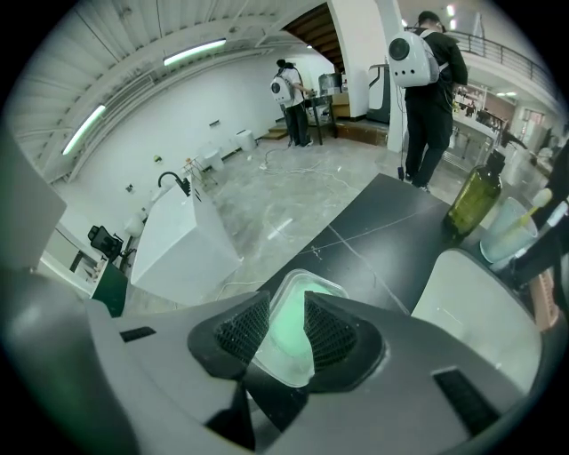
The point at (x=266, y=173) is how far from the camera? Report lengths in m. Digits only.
2.11
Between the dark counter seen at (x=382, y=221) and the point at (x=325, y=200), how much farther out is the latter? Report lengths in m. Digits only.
1.12
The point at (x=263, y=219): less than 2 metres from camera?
yes
